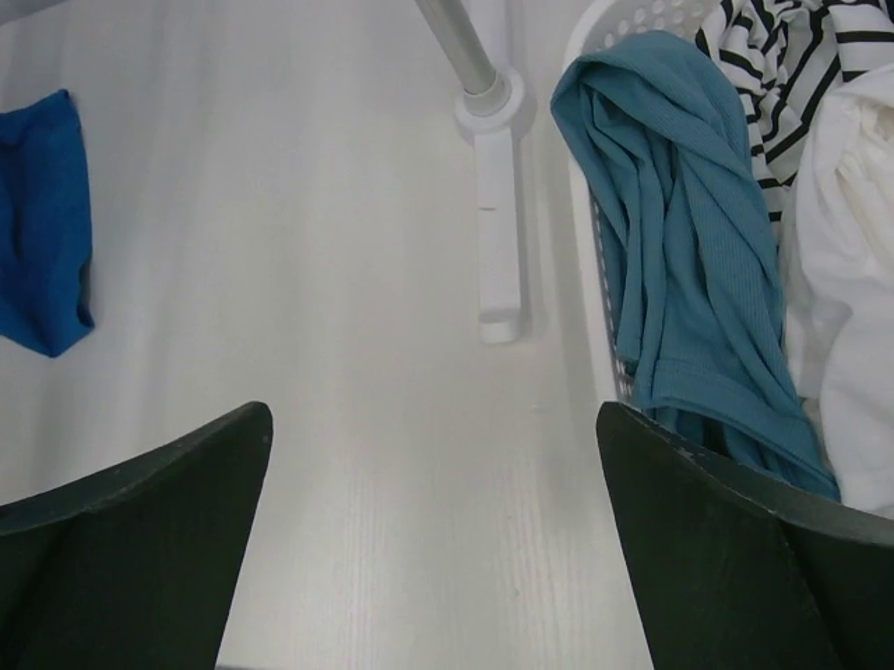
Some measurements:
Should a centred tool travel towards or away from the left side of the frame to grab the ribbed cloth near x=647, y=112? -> away from
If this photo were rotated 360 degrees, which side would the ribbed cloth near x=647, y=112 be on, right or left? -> right
